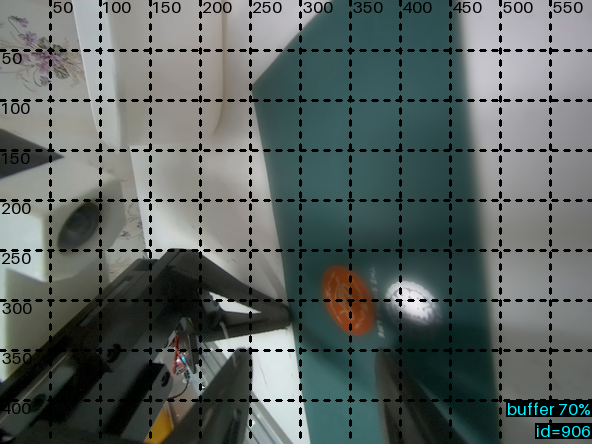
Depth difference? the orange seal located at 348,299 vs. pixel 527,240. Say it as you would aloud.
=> Five centimetres.
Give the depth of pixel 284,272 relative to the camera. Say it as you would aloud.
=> Sixteen centimetres.
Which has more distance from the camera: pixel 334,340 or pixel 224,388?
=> Pixel 334,340.
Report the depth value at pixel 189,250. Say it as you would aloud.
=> Seventeen centimetres.
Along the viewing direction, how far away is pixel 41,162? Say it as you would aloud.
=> Nine centimetres.
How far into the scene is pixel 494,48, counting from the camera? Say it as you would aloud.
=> Six centimetres.
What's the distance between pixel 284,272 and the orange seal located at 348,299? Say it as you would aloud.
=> Five centimetres.
